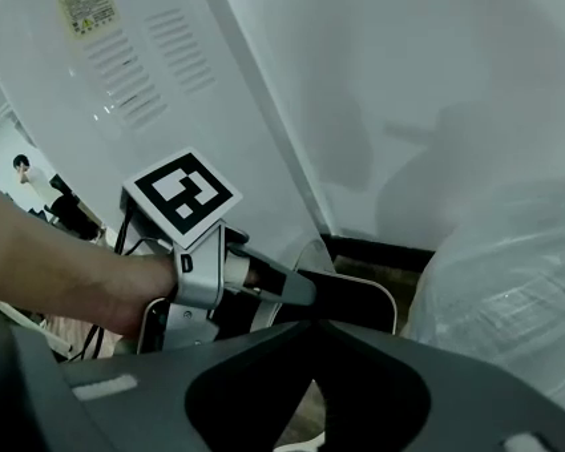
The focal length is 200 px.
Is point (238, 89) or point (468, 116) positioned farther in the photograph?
point (238, 89)

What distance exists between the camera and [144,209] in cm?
12.4

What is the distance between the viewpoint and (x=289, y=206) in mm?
418

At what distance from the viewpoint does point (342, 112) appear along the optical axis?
0.879 ft

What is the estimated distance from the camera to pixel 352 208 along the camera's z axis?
0.424 metres

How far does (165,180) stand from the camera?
0.138 m

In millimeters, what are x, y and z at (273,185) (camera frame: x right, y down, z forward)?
(-18, -76, 375)

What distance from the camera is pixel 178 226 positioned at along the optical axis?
13.0 centimetres

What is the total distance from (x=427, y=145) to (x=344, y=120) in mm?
129

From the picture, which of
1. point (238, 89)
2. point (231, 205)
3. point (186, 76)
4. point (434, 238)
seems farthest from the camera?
point (434, 238)

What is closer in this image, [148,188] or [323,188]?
[148,188]

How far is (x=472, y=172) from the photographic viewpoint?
0.672ft

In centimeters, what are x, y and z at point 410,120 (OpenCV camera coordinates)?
(16.6, -14.5, 21.6)

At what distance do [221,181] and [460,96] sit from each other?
277mm

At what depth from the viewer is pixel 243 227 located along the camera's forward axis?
35.5 cm

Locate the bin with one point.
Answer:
(354, 295)

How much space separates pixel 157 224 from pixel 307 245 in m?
0.403

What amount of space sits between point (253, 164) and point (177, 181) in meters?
0.205
